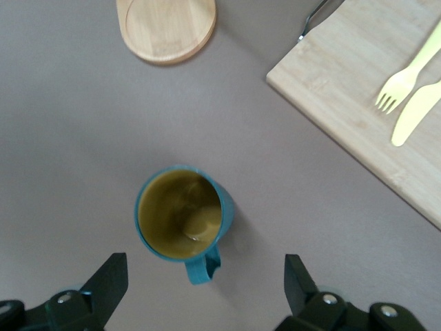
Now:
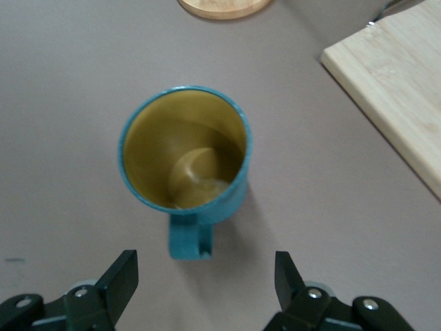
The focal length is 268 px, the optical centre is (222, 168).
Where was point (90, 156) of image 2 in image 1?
[109, 211]
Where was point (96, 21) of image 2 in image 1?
[71, 91]
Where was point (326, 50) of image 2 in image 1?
[268, 75]
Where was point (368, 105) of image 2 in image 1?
[311, 115]
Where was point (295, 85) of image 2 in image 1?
[251, 109]
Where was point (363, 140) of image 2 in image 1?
[313, 143]
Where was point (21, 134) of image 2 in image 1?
[49, 206]
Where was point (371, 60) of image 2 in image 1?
[305, 75]
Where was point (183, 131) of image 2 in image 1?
[174, 183]
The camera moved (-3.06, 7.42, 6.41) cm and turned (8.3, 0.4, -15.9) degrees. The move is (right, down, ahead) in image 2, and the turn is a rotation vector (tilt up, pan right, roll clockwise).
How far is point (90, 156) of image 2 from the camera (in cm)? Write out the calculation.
In image 1: (109, 211)
Lens distortion: small
Without the rotation = (109, 211) rotated by (-8.3, -0.4, 15.9) degrees = (91, 217)
Shift in y = 217 - 156 = 61 px
Pixels from centre = 217 - 168 = 49 px
Depth = (focal length · move down - pixels from centre · move ahead) / shift = (268 · 7.42 - 49 · 6.41) / 61 = (1988.56 - 314.09) / 61 = 1674.47 / 61 = 27.5 cm
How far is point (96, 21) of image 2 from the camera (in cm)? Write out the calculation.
In image 1: (71, 91)
Lens distortion: small
Without the rotation = (71, 91) rotated by (-8.3, -0.4, 15.9) degrees = (95, 94)
Shift in y = 94 - 21 = 73 px
Pixels from centre = 94 - 168 = -74 px
Depth = (focal length · move down - pixels from centre · move ahead) / shift = (268 · 7.42 - (-74) · 6.41) / 73 = (1988.56 - (-474.34)) / 73 = 2462.9 / 73 = 33.7 cm
